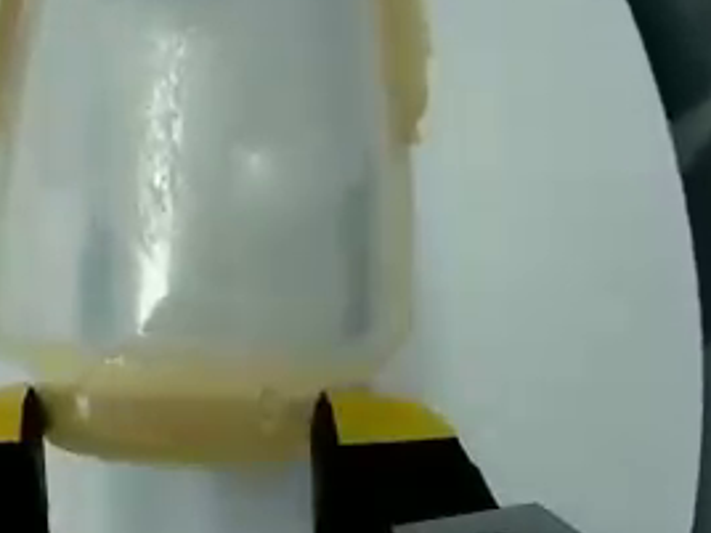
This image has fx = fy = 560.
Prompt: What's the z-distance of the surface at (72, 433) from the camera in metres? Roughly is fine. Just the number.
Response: 0.11

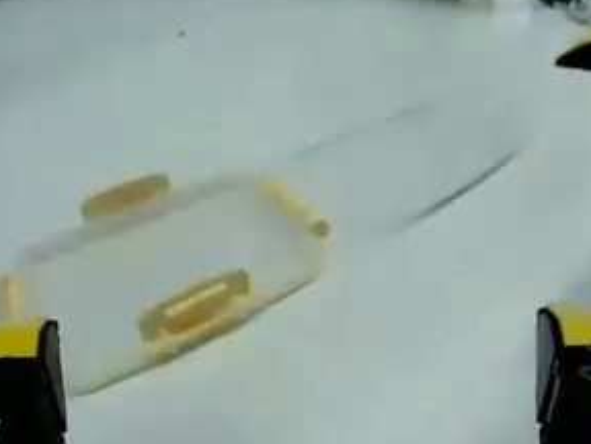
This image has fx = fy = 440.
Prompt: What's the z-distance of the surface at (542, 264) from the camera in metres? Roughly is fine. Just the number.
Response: 0.25

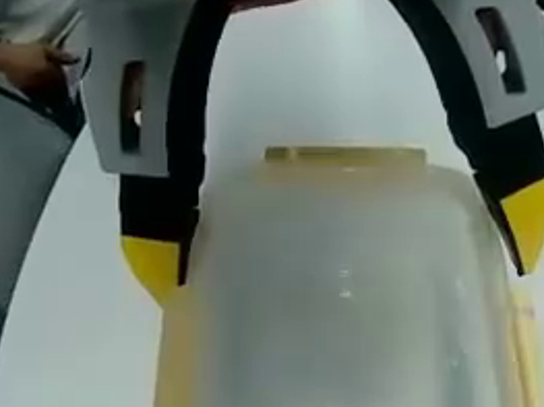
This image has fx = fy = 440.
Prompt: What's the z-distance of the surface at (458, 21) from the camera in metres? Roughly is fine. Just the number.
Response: 0.10

